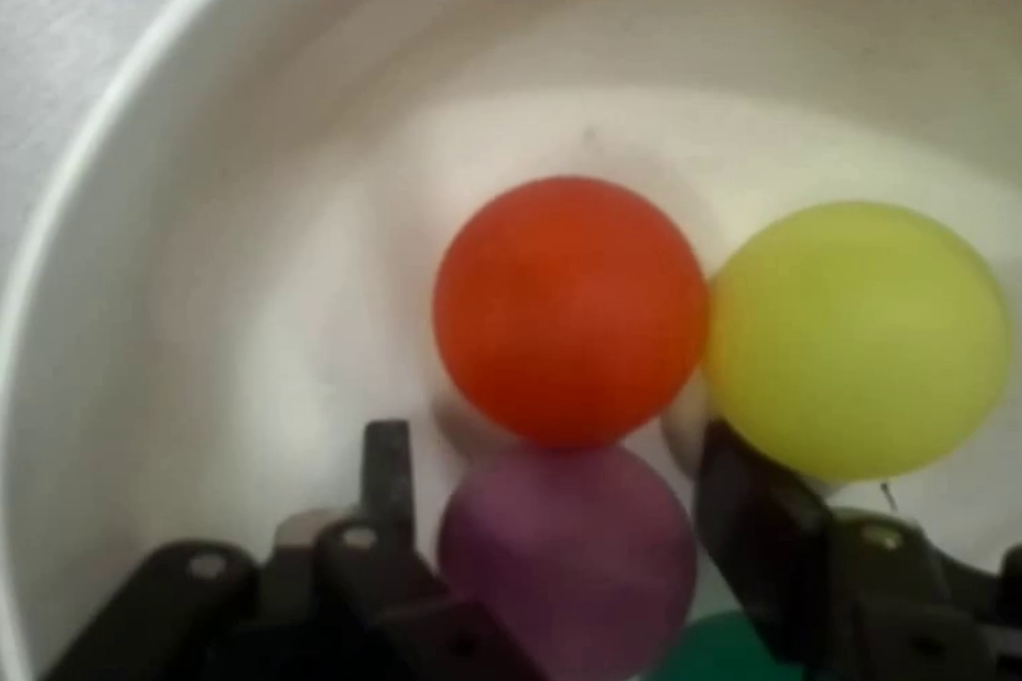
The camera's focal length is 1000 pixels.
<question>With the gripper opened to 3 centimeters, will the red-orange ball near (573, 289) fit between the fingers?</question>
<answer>no</answer>
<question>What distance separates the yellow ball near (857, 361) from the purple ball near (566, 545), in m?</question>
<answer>~0.049 meters</answer>
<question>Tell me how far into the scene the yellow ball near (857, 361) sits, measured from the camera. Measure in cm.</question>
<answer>Close to 13.7 centimeters.</answer>
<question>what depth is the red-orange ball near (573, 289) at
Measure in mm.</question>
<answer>I'd say 147 millimeters.</answer>
